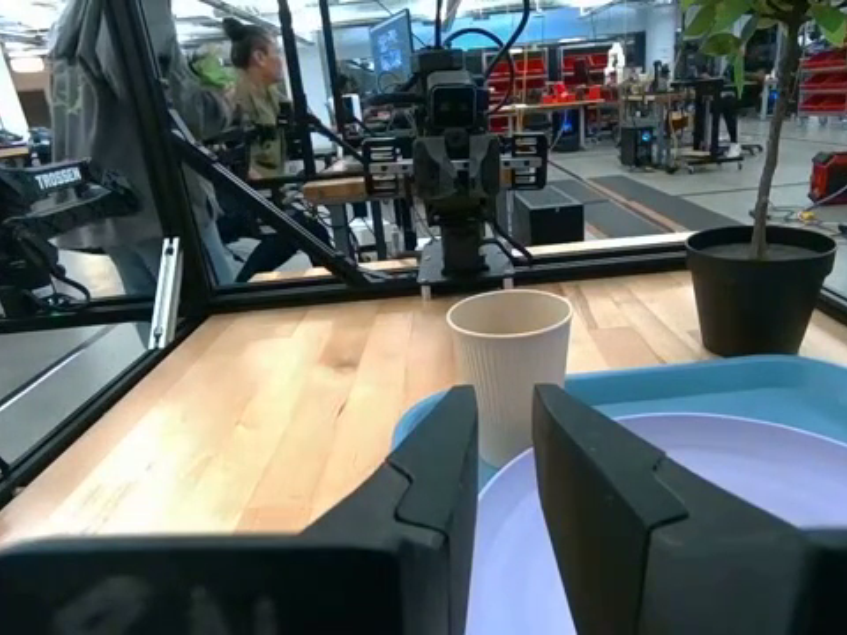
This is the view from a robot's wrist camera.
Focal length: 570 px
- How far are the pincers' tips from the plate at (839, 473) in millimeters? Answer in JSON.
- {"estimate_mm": 327}
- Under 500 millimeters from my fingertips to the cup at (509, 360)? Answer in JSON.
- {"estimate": true}
